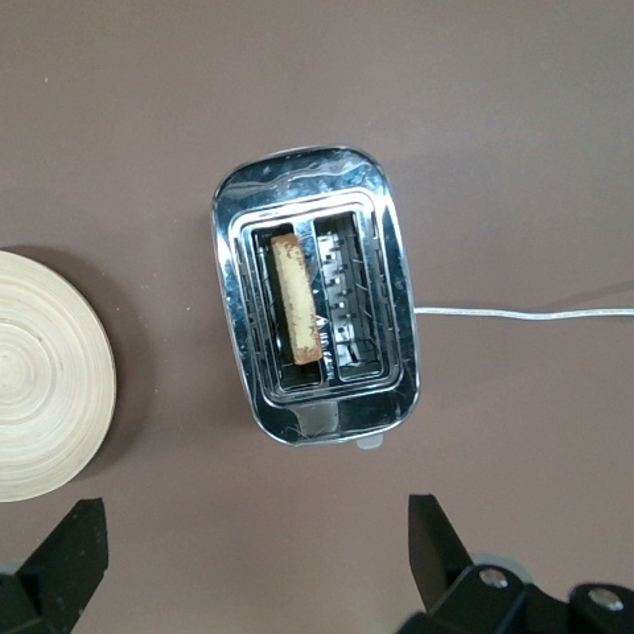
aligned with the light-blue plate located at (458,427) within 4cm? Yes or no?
This photo doesn't show any light-blue plate.
